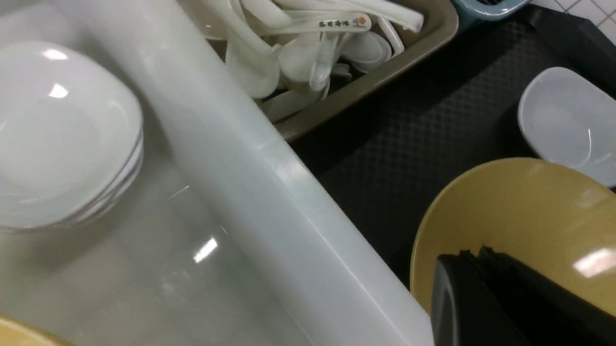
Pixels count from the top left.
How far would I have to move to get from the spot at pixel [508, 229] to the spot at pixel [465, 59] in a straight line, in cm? The distance is about 20.3 centimetres.
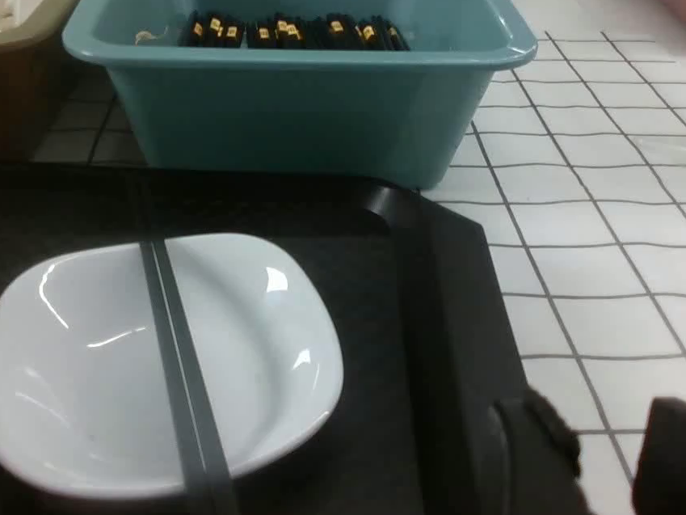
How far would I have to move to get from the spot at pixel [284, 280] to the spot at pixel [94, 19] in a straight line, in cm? The distance is about 17.0 centimetres.
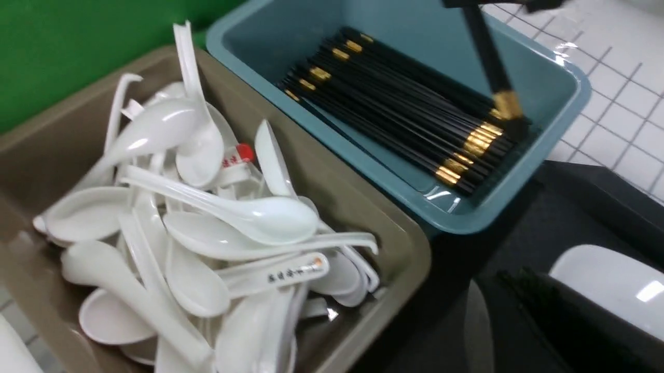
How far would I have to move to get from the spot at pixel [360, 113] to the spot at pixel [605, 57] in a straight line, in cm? The distance is about 32.4 centimetres.
